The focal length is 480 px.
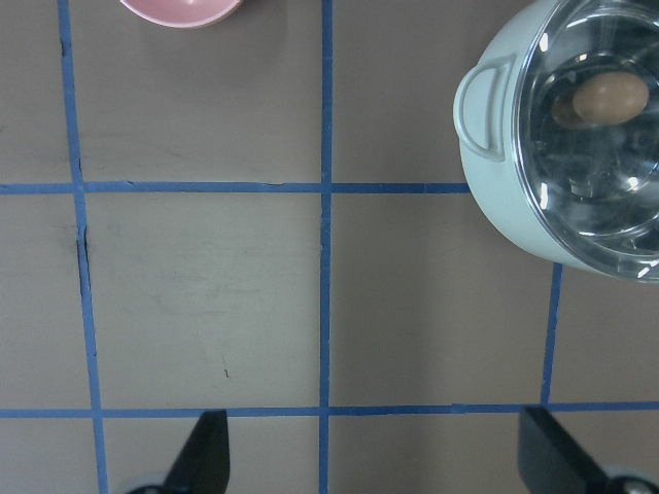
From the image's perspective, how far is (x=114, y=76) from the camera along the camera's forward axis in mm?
442

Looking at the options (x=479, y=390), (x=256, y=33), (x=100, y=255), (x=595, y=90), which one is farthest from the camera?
(x=479, y=390)

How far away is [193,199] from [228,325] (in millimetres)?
133

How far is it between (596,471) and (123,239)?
1.482ft

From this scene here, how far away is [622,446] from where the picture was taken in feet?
1.726

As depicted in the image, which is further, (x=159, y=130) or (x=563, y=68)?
(x=159, y=130)

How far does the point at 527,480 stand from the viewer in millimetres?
139

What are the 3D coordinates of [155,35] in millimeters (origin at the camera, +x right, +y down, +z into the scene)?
(-163, -194, 437)

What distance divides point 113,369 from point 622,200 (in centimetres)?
51.9

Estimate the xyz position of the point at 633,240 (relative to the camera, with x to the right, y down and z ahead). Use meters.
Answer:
(0.253, -0.005, 0.401)

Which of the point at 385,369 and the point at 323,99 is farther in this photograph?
the point at 385,369

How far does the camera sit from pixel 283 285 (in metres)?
0.482

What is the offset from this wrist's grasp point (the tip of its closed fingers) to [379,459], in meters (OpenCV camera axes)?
(0.038, 0.175, 0.359)

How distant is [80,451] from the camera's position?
507 millimetres

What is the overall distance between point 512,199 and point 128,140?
349 mm

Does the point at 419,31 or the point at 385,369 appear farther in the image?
the point at 385,369

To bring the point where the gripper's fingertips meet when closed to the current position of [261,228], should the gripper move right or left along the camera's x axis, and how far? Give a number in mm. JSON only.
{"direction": "left", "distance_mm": 84}

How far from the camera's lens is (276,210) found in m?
0.469

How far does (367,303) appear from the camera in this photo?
48.8cm

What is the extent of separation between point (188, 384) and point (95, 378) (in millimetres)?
97

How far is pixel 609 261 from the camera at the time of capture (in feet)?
1.158

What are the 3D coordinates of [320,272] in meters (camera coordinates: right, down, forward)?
(-0.013, 0.026, 0.481)

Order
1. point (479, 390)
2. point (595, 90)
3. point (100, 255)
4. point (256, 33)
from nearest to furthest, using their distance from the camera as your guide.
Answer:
point (595, 90) < point (256, 33) < point (100, 255) < point (479, 390)

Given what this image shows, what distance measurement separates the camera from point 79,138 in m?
0.451

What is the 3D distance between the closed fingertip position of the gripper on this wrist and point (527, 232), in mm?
259

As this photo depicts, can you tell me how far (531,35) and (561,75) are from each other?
0.344 ft

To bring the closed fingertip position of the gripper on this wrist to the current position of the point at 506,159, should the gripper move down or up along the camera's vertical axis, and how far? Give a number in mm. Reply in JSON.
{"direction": "up", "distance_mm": 121}
